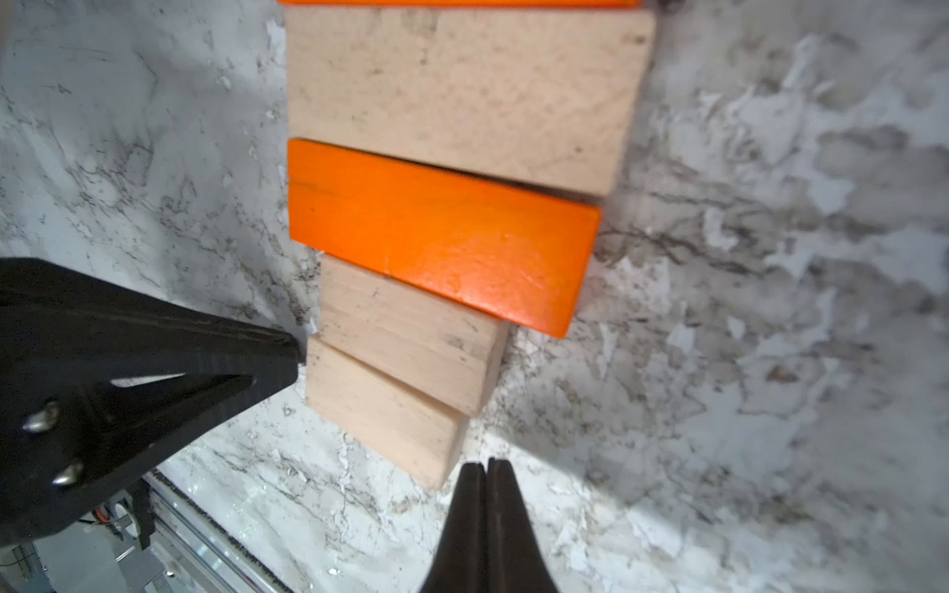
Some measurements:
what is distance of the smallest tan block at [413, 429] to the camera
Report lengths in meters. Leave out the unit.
0.10
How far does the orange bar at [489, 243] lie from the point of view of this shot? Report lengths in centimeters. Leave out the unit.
8
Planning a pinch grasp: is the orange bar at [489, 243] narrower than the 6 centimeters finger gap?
Yes.
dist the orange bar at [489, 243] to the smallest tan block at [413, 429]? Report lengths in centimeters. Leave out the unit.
6
